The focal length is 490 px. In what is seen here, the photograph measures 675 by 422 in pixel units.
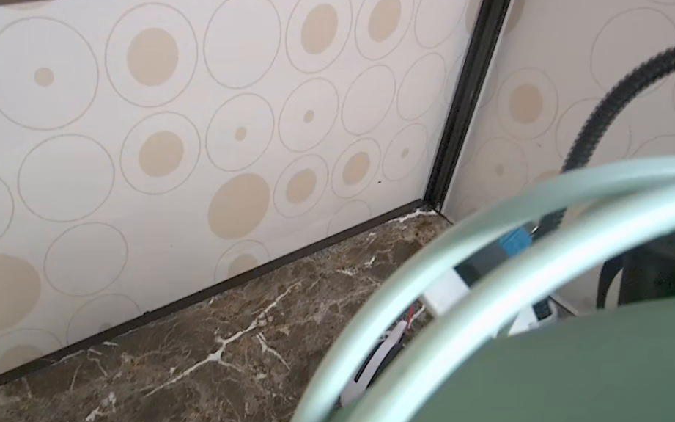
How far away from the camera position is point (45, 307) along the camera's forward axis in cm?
57.5

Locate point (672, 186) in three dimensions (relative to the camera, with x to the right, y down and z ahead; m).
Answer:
(0.044, -0.002, 0.072)

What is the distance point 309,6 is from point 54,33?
296 mm

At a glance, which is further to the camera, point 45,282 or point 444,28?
point 444,28

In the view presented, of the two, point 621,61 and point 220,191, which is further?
point 621,61

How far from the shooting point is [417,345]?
0.223 ft

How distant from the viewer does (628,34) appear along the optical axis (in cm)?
71.0

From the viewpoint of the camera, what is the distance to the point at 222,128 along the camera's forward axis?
24.69 inches

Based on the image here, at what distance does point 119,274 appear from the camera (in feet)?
2.061

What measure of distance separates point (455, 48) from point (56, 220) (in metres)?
0.638

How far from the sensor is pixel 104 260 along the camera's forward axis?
23.70 inches

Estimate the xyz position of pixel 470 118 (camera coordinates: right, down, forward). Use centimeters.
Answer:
(22.2, -14.4, 91.0)

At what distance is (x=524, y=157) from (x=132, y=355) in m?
0.675

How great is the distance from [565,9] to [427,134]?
0.259 metres

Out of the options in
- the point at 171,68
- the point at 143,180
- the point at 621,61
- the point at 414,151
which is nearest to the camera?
the point at 171,68

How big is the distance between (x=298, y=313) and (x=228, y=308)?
101 millimetres

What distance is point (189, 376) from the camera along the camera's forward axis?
23.19 inches

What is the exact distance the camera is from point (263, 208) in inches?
29.32

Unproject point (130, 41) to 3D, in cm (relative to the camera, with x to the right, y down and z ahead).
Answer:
(-21.4, -15.9, 49.8)

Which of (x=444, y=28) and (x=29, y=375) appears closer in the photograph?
(x=29, y=375)

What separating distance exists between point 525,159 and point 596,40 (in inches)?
7.49

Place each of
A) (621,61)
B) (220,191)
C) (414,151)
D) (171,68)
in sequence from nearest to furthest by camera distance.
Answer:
1. (171,68)
2. (220,191)
3. (621,61)
4. (414,151)

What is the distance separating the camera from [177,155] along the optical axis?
603 millimetres
